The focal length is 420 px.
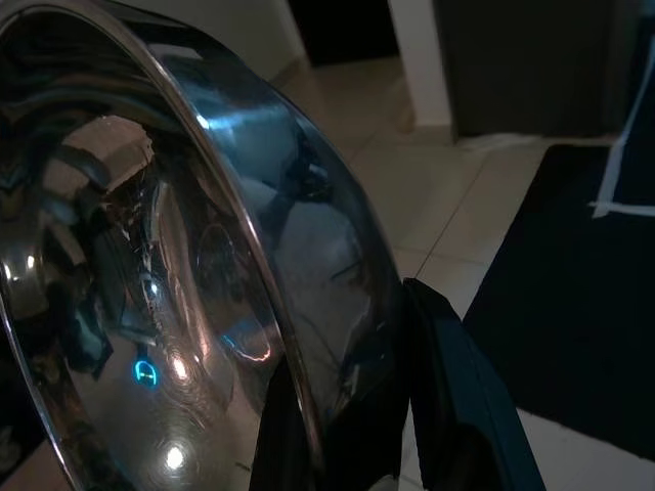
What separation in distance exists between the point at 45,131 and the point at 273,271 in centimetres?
13.0

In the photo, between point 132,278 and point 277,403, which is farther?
point 132,278

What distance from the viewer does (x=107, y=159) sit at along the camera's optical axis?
0.487 feet

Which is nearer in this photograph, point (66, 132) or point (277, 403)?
point (277, 403)

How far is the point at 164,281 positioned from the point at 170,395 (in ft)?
0.156

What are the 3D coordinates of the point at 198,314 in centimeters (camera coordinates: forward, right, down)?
(15.6, -4.9, 2.7)

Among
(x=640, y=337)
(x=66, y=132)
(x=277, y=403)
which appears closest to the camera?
(x=277, y=403)

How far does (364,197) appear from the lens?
80 millimetres

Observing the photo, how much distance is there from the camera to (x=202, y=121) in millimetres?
61

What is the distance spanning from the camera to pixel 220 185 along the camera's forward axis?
0.199 feet

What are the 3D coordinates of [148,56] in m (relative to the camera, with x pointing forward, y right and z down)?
(0.062, -0.027, -0.028)

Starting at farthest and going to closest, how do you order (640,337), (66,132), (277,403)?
(640,337) > (66,132) > (277,403)

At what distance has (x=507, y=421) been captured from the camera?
0.065 metres

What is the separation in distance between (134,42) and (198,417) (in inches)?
5.65

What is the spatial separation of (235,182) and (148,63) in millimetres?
23

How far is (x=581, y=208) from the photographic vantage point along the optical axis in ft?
3.439

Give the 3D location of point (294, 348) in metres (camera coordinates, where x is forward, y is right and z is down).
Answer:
(0.061, -0.005, 0.016)

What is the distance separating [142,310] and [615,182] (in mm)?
1233

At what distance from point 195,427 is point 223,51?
5.62 inches

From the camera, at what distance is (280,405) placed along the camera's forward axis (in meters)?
0.067

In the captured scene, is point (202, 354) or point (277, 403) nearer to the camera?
point (277, 403)

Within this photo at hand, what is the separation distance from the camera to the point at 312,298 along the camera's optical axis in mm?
63

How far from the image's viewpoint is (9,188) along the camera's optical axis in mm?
156
